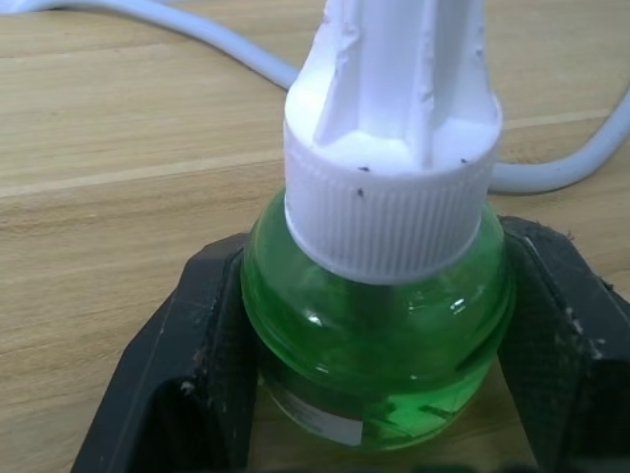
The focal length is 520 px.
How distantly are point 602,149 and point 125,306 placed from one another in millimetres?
130

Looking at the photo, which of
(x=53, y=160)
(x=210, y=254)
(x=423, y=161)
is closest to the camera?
(x=423, y=161)

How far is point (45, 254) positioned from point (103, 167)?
0.029m

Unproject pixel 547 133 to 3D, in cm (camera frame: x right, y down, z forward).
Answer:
(6.9, -3.1, 15.1)

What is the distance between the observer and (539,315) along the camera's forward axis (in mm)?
72

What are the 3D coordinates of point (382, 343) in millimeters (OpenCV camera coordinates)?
(9, 14, 69)

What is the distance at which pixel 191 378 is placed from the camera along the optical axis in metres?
0.063

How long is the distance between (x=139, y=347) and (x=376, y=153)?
40mm

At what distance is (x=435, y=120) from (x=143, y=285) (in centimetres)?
7.5

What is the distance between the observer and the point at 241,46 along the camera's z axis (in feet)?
0.552

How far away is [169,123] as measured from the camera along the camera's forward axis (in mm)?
147

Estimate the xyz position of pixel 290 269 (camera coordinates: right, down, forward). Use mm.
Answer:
(-3, 4, 72)

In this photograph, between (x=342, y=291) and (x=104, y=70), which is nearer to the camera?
(x=342, y=291)

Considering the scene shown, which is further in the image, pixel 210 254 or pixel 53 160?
pixel 53 160

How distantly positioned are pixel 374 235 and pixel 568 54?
0.165m

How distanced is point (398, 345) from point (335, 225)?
0.063 feet

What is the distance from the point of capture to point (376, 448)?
83 mm

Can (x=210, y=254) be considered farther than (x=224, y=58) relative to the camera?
No

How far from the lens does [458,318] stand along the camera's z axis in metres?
0.070

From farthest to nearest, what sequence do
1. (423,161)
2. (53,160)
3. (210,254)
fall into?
(53,160), (210,254), (423,161)

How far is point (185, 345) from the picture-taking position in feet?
0.218

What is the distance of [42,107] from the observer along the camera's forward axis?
149 mm

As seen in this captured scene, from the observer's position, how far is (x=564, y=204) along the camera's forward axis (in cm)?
12.9
